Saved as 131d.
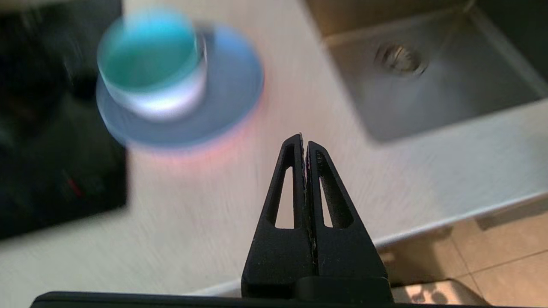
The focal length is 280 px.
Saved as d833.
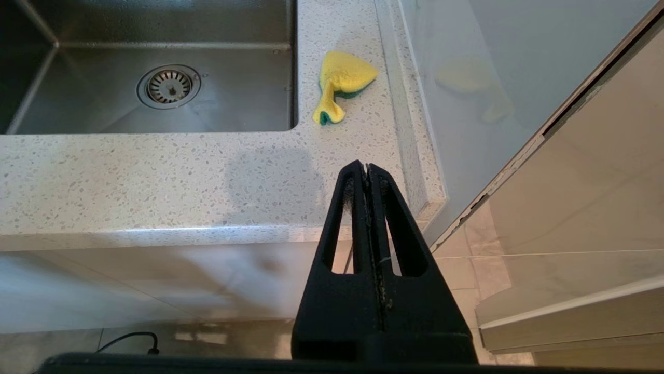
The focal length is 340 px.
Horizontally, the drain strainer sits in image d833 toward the left.
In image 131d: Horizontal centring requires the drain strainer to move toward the left.
